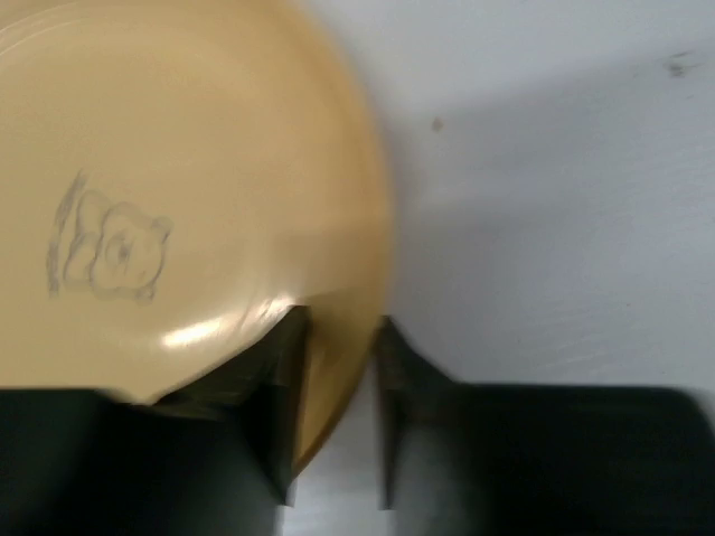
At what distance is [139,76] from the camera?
0.15 m

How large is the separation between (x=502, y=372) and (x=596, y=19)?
0.12 m

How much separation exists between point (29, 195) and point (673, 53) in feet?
0.74

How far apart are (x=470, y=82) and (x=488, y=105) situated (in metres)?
0.01

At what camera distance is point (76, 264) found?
0.15 metres

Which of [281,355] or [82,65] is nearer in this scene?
[281,355]

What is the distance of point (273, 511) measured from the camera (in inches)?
3.59

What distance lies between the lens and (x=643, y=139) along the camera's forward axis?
14.4cm

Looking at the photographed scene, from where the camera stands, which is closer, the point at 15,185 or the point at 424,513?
the point at 424,513

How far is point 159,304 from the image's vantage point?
0.15 metres

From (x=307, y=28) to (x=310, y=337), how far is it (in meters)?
0.10

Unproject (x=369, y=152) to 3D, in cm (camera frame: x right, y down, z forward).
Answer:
(0.4, -3.8, 14.7)

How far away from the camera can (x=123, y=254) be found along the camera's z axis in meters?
0.15

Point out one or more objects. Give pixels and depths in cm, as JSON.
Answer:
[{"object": "faint bear sketch", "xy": [106, 246], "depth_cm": 15.4}]

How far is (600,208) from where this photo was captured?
5.73 inches

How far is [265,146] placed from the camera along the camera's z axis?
0.483ft

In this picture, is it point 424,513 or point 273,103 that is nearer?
point 424,513

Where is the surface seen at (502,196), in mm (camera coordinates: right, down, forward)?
(49, -24, 148)
